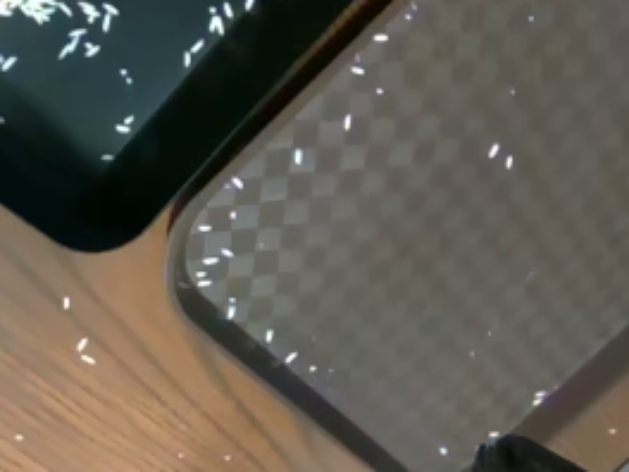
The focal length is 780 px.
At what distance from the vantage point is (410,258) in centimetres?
40.7

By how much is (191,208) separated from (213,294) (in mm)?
50

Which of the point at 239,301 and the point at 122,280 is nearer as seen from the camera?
the point at 122,280

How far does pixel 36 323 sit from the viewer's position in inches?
12.70

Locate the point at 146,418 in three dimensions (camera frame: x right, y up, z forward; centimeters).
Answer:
(-8.2, -9.0, 37.5)

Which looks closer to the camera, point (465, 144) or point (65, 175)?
point (65, 175)

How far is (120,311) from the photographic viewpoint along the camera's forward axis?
340 mm

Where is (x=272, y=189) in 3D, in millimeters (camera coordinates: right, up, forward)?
(-20, 21, 349)

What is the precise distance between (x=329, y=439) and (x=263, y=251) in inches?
5.31

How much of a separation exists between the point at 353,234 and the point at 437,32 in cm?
9.9

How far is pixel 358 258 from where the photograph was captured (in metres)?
0.391

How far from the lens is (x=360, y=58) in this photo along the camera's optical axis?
0.339 meters

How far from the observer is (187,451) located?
0.396m

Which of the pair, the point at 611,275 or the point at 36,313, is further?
the point at 611,275

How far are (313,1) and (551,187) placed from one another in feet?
0.631

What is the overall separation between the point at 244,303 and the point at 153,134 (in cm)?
10.3

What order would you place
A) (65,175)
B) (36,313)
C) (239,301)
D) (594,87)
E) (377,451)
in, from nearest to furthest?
(65,175) → (36,313) → (239,301) → (594,87) → (377,451)

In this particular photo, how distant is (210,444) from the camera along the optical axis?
0.401m

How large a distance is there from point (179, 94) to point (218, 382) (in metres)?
0.152

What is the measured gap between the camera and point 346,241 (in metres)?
0.382

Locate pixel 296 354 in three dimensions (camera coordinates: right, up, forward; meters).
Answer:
(-0.011, -0.059, 0.400)

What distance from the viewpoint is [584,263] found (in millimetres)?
469

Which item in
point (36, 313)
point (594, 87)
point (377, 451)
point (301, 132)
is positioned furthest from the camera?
point (377, 451)
